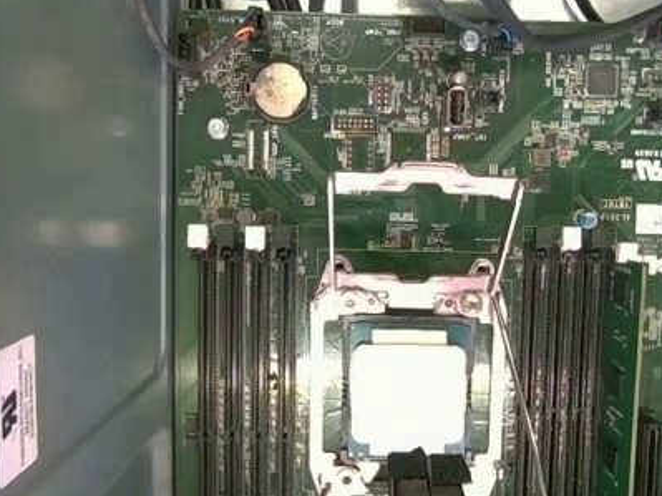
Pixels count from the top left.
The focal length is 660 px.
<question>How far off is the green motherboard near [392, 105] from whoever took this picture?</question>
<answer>About 25.0 centimeters</answer>
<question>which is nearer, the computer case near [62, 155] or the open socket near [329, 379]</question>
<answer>The computer case</answer>
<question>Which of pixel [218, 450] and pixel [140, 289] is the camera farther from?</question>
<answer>Pixel [218, 450]</answer>
